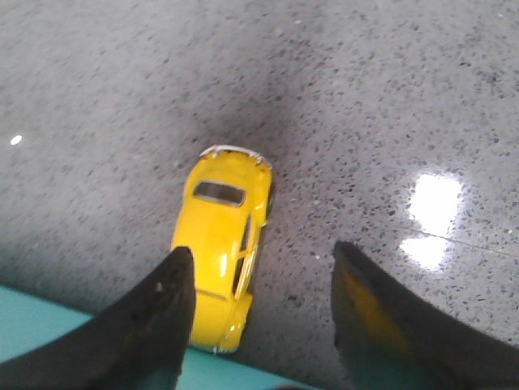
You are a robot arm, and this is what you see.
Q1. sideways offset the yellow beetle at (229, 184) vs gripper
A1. Left by 13 mm

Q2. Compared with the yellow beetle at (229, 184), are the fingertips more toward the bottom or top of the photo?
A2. Bottom

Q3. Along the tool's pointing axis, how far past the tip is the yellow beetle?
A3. Roughly 89 mm

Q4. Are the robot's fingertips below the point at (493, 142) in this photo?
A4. Yes

